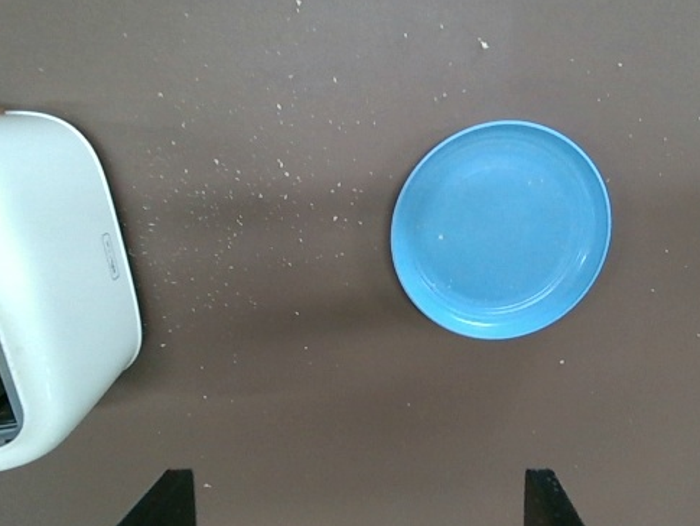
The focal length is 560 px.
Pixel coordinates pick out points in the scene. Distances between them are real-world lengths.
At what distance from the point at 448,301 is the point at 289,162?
0.624 feet

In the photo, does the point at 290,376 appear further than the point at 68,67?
Yes

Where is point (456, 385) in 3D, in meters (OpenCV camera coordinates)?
(0.108, 0.123, 0.554)

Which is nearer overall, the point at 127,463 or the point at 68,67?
the point at 68,67

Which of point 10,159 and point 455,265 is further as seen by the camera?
point 455,265

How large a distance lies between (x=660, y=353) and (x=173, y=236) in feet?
1.61

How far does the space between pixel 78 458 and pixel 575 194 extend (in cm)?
53.8

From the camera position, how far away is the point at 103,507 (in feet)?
1.91

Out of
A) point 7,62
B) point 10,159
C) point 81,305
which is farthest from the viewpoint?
point 7,62

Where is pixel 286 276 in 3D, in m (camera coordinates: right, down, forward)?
(-0.057, 0.013, 0.518)

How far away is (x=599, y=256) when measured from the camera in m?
0.49

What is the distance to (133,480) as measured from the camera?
0.57 metres

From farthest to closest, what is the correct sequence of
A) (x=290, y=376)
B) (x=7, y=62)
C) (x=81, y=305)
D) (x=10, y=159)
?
1. (x=290, y=376)
2. (x=7, y=62)
3. (x=81, y=305)
4. (x=10, y=159)

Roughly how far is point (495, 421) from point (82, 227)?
41.9 centimetres

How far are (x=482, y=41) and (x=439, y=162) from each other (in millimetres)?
107

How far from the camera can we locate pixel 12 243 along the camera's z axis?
0.34 metres

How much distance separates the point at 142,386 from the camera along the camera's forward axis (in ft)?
1.79

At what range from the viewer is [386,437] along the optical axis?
569mm

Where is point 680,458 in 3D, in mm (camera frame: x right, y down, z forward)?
(367, 218, 587)

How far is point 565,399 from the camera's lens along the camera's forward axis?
22.12 inches

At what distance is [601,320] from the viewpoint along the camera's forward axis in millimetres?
538

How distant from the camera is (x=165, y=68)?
0.47m

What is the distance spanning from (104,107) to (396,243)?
265 millimetres
